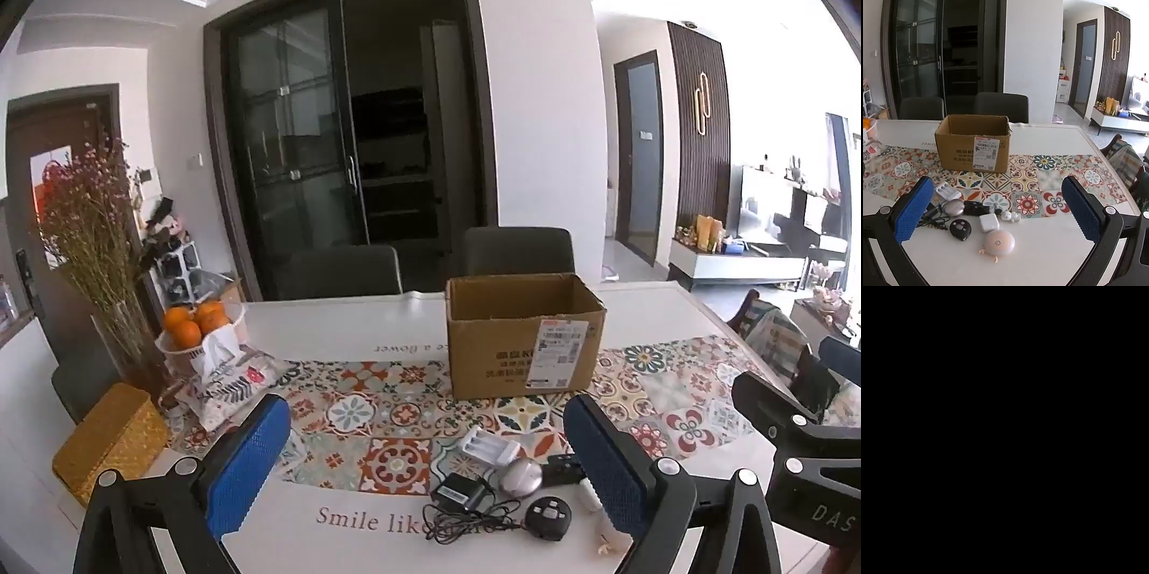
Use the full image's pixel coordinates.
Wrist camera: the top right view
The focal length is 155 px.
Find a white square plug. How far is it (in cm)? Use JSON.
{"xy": [989, 222], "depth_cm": 33.7}
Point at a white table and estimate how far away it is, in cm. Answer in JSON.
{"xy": [1045, 256], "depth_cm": 27.0}
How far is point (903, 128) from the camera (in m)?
0.808
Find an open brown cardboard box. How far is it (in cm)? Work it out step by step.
Pixel: (973, 146)
Edge pixels: (935, 142), (1009, 144)
Apparent size = √((1009 - 935)² + (144 - 142)²) = 74 px
Actual size ≈ 23.8 cm
Distance from the camera = focal length × actual size / apparent size = 155 × 23.8 / 74 = 49.9 cm
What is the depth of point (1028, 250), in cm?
29.1
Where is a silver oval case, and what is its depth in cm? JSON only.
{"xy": [953, 208], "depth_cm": 36.8}
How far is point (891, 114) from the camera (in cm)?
180.9
